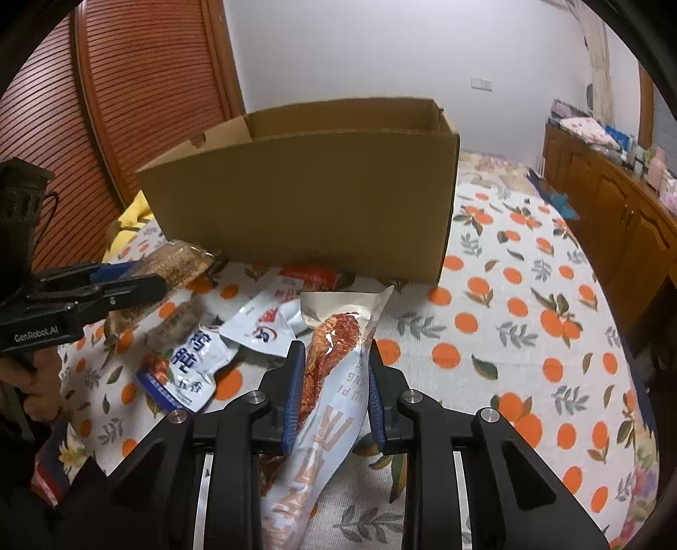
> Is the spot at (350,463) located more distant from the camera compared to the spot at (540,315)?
no
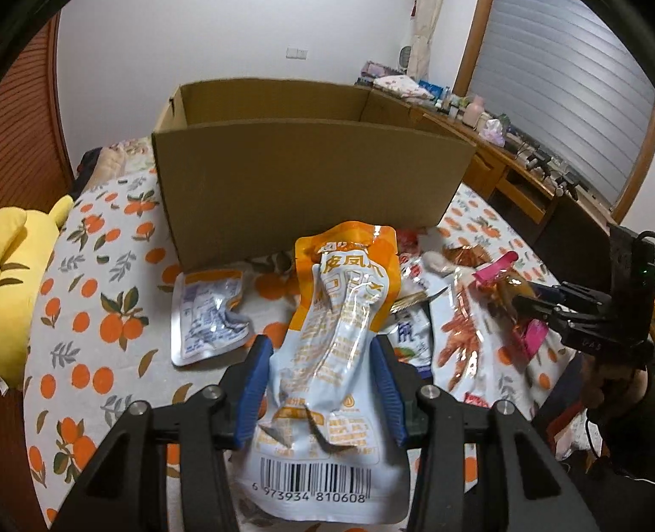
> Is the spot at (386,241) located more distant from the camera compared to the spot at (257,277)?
no
